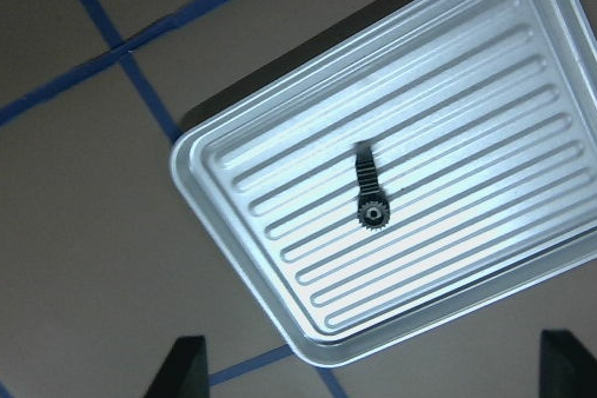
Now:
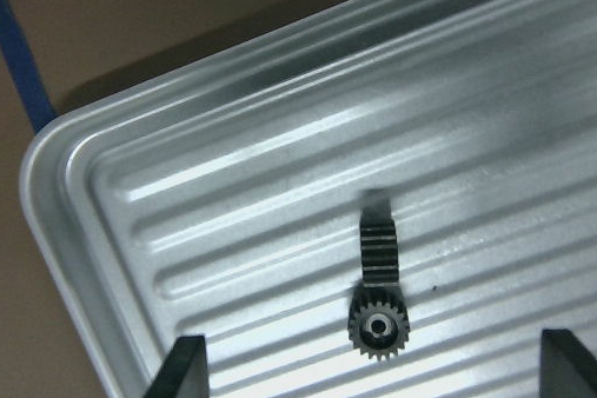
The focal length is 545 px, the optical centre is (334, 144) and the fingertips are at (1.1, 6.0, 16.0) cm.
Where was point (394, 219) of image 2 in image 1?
[374, 156]
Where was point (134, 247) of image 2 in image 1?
[235, 192]
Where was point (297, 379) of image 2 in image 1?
[334, 248]
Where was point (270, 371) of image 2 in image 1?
[319, 246]
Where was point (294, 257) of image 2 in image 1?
[323, 184]
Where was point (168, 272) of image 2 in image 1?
[256, 202]
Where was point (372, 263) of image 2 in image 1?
[364, 182]
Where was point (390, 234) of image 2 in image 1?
[371, 166]
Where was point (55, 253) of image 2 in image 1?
[195, 201]
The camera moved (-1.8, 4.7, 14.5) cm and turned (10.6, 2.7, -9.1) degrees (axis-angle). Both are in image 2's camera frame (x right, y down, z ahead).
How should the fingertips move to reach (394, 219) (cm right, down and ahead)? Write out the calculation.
Match in image 1: (374, 156)
Lens distortion: small
Without the rotation = (374, 156) rotated by (-10.6, -2.7, 9.1) degrees = (338, 262)
Disparity in x = 338 − 394 = -56 px
Pixels from centre = 338 − 334 = 4 px
Depth = (focal length × move right − pixels from centre × move ahead) / disparity = (545 × (-1.8) − 4 × 14.5) / (-56) = (-981 − 58) / (-56) = -1039 / (-56) = 18.6 cm
Right of the camera = (x − centre x) × depth / focal length = (394 − 334) × 18.6 / 545 = 2.0 cm
Down from the camera = (y − centre y) × depth / focal length = (219 − 144) × 18.6 / 545 = 2.6 cm
From the fingertips = (right, down, depth) − fingertips = (2.0, 2.6, 18.6) − (1.1, 6.0, 16.0) = (0.9, -3.4, 2.6) cm
Between the fingers? no
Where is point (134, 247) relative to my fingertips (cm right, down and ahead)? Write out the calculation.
Match in image 1: (235, 192)
Lens distortion: small
Without the rotation = (235, 192) rotated by (-10.6, -2.7, 9.1) degrees = (190, 278)
Disparity in x = 190 − 134 = 56 px
Pixels from centre = 190 − 334 = -144 px
Depth = (focal length × move right − pixels from centre × move ahead) / disparity = (545 × (-1.8) − (-144) × 14.5) / 56 = (-981 − (-2088)) / 56 = 1107 / 56 = 19.8 cm
Right of the camera = (x − centre x) × depth / focal length = (134 − 334) × 19.8 / 545 = -7.3 cm
Down from the camera = (y − centre y) × depth / focal length = (247 − 144) × 19.8 / 545 = 3.7 cm
From the fingertips = (right, down, depth) − fingertips = (-7.3, 3.7, 19.8) − (1.1, 6.0, 16.0) = (-8.4, -2.3, 3.8) cm
Between the fingers? no
